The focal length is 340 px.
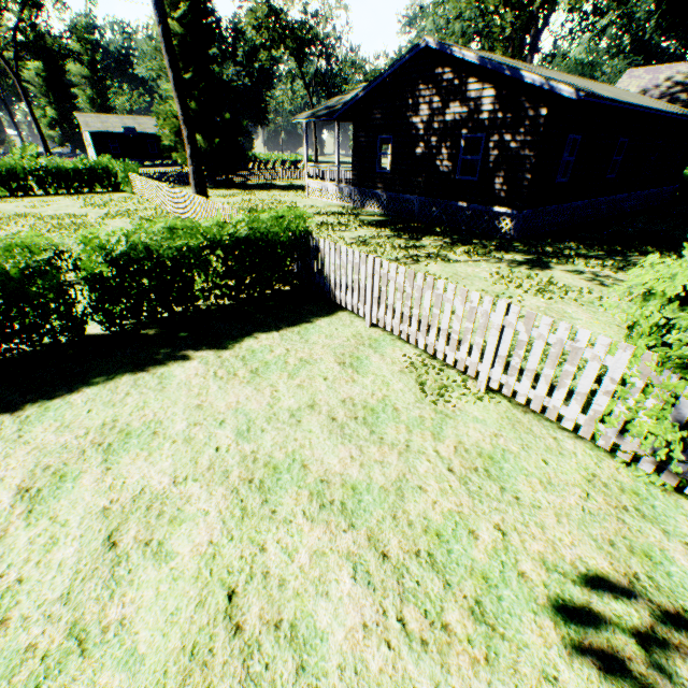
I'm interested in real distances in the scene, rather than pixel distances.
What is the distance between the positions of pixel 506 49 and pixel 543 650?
109966mm

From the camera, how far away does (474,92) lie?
1288 cm

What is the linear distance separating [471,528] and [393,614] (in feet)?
3.46

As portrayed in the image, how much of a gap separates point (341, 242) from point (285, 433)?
9.77m

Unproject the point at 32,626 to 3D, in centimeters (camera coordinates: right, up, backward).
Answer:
(-227, -205, -250)

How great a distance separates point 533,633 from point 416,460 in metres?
1.68

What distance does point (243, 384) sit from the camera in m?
5.07

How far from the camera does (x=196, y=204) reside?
13.2m

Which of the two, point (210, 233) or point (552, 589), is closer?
point (552, 589)

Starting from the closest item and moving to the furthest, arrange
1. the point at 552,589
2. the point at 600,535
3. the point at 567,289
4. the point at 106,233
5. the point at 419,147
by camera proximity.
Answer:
the point at 552,589 < the point at 600,535 < the point at 106,233 < the point at 567,289 < the point at 419,147

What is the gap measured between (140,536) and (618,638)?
3.88 m

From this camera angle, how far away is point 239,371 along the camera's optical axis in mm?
5359

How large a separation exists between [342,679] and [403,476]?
175 centimetres

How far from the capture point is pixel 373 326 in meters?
6.76

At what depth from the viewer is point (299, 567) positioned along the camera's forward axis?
113 inches

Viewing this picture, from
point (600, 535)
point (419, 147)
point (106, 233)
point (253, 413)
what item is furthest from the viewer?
point (419, 147)

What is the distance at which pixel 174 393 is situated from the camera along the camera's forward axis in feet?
15.9

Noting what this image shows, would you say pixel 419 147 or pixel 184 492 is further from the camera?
pixel 419 147

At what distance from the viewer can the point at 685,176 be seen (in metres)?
26.0

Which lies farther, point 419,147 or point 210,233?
point 419,147

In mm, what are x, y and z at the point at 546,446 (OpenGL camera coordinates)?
(2405, -1218, -4082)

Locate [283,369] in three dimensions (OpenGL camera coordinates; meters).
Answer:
(-0.96, -0.40, -5.43)

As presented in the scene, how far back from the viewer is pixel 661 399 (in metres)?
3.30
